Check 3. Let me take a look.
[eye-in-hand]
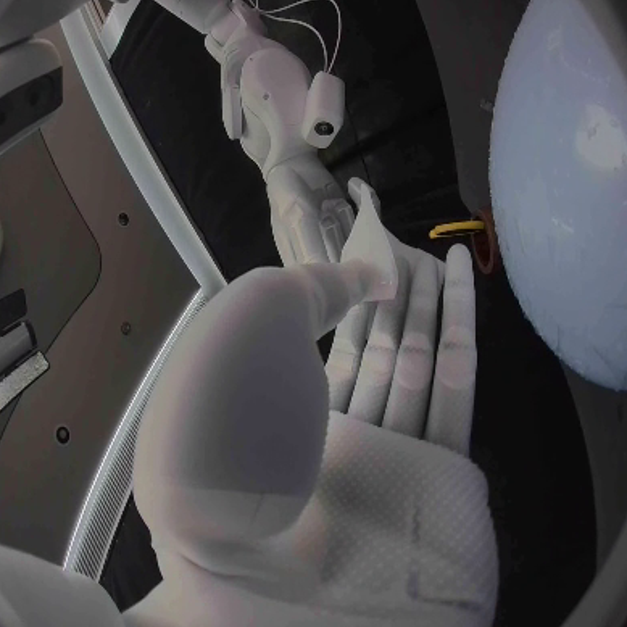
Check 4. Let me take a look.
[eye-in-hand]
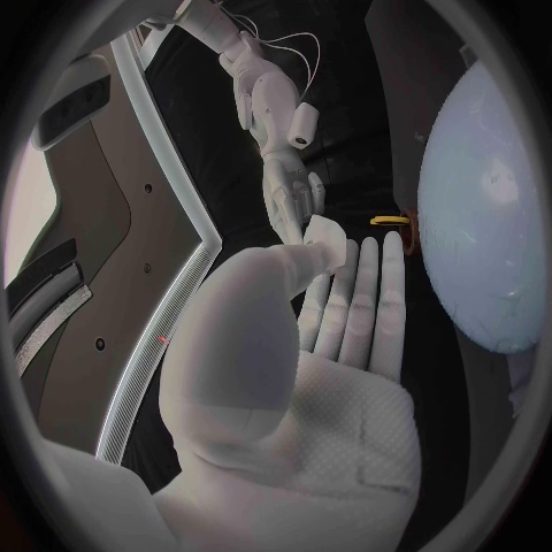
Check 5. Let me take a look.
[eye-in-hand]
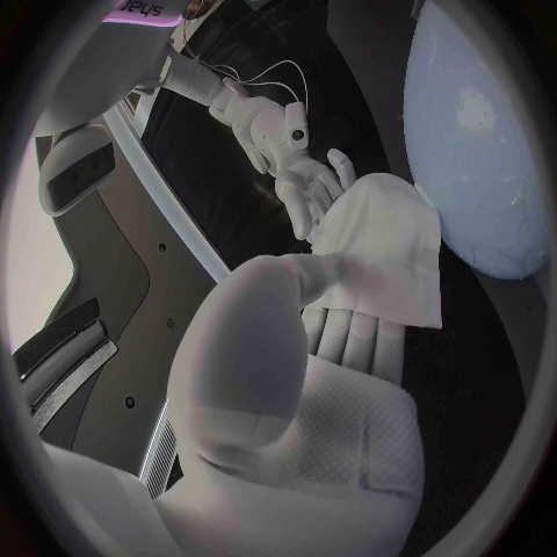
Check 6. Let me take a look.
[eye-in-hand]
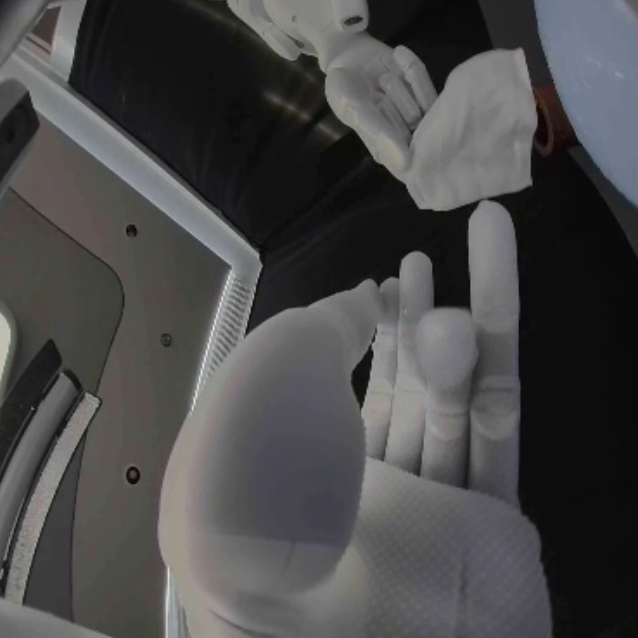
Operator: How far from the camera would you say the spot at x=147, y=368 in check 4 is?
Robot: It's about 85.2cm away.
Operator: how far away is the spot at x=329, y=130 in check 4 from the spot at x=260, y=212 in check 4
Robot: Estimated: 74.7cm.
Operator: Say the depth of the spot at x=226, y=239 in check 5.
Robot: The depth is 144.5cm.
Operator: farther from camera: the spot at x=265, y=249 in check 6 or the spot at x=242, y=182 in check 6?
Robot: The spot at x=265, y=249 in check 6, it's more distant.
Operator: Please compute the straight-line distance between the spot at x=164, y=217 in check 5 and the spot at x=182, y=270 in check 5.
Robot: It comes to 46.2cm.
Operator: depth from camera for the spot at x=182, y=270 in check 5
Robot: Close to 124.0cm.
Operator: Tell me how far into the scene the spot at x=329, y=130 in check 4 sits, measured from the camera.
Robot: 73.8cm.
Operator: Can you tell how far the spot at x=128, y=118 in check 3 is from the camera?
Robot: The camera is 90.5cm from the spot at x=128, y=118 in check 3.
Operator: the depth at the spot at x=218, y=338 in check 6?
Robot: Close to 131.6cm.
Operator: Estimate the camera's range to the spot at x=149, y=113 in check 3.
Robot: Its depth is about 92.7cm.
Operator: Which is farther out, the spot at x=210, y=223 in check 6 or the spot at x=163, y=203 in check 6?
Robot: That's the spot at x=210, y=223 in check 6.
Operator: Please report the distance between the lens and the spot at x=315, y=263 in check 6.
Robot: Its depth is about 113.2cm.
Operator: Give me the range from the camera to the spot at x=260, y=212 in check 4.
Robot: 127.6cm, roughly.
